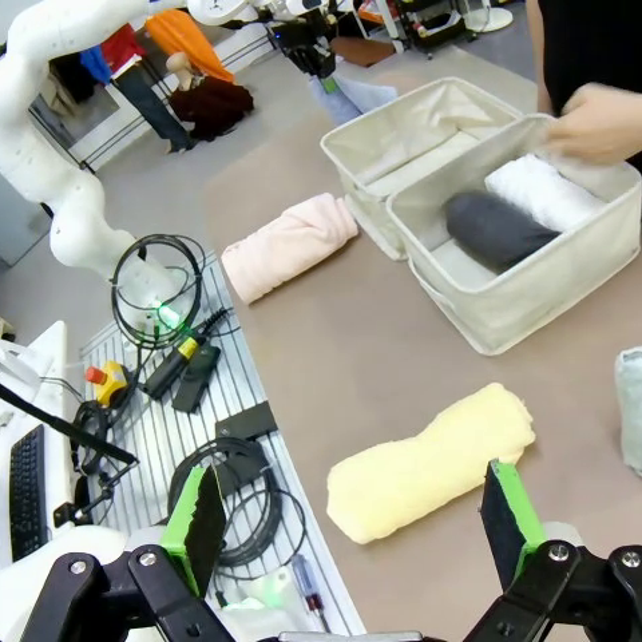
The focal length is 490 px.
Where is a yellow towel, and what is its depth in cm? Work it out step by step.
Location: (430, 462)
Endpoints: (329, 517), (528, 413)
Apparent size = sqrt((528 - 329)^2 + (517 - 413)^2) = 225 px
Physical size ≈ 24.1 cm
Distance = focal length * physical size / apparent size = 490 * 24.1 / 225 = 52.5 cm
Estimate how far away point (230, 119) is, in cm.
321.3
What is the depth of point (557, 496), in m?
0.484
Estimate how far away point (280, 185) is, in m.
0.989
